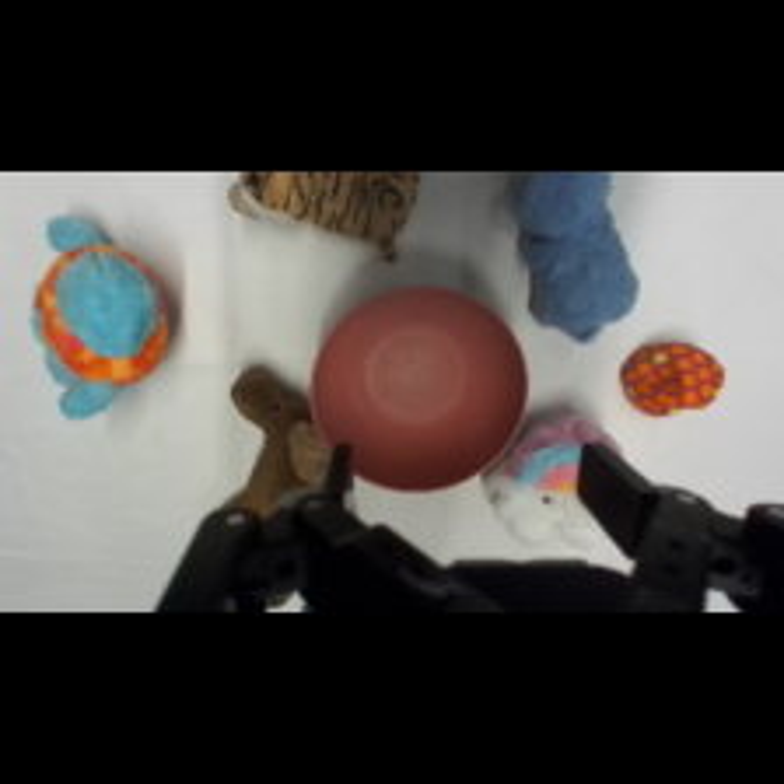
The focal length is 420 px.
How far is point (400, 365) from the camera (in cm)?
39.1
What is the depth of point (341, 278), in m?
0.371
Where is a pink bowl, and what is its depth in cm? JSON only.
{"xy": [428, 386], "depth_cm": 39.8}
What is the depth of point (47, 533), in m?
0.454
